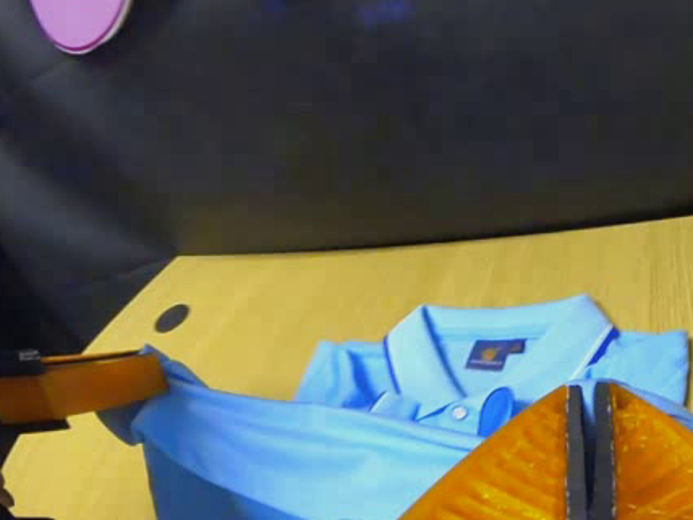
Q: From this vantage point, how far off is point [221, 75] (millimetres)?
A: About 441 millimetres from the camera.
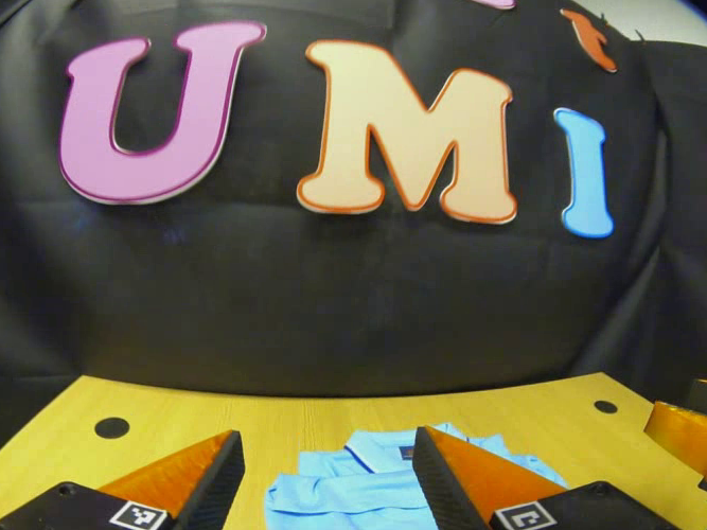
Q: From this vantage point, how far off is point [223, 234] (millimetres)?
A: About 396 millimetres from the camera.
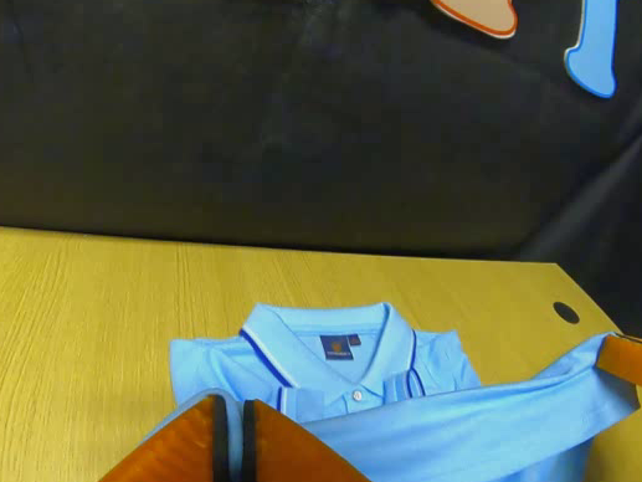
Q: From this vantage point, how far off is point [440, 107] (millimetres)?
A: About 374 millimetres from the camera.
